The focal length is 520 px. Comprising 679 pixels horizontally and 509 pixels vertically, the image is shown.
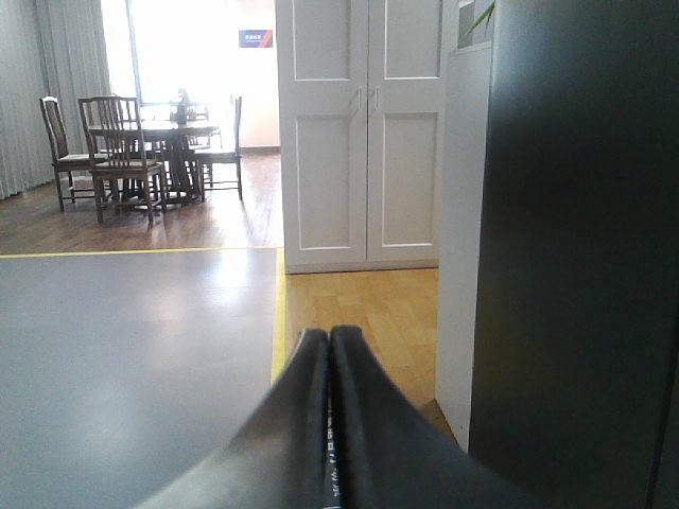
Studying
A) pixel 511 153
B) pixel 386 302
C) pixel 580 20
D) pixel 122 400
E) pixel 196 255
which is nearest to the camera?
pixel 580 20

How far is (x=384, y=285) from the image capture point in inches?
95.58

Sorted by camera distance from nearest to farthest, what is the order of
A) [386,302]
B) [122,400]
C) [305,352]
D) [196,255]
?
[305,352] < [122,400] < [386,302] < [196,255]

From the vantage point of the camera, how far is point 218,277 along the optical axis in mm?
2662

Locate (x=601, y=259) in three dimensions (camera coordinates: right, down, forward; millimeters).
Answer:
(360, 29, 680)

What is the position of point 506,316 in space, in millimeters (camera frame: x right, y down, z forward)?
(345, 152, 991)

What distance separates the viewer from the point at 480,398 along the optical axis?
3.828 ft

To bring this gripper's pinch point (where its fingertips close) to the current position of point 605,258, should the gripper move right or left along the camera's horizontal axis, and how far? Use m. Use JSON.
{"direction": "right", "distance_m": 0.360}

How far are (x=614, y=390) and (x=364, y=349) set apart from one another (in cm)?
69.7

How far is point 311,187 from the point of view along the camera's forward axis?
97.77 inches

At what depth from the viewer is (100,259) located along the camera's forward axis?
305.8 centimetres

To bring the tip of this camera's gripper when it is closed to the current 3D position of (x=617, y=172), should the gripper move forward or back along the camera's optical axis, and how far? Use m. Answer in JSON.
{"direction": "forward", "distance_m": 0.516}

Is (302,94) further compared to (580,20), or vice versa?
(302,94)

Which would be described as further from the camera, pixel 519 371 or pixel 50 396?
pixel 50 396

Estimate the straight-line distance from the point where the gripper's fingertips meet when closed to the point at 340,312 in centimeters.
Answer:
208.3

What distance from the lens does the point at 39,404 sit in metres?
1.696

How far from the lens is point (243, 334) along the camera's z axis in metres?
2.069

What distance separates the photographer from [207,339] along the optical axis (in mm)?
2055

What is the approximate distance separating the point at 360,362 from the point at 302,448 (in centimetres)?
2.9

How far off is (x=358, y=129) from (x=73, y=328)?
151.2 centimetres

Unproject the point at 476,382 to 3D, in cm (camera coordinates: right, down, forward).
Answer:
(34.1, 32.8, 117.6)

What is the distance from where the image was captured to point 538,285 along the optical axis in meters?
0.854

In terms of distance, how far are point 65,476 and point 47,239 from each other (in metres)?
2.536

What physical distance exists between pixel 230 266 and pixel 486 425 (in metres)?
1.875

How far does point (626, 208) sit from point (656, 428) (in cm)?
25.5

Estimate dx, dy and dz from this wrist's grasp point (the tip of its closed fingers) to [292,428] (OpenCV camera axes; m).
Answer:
(-0.005, -0.003, -0.046)
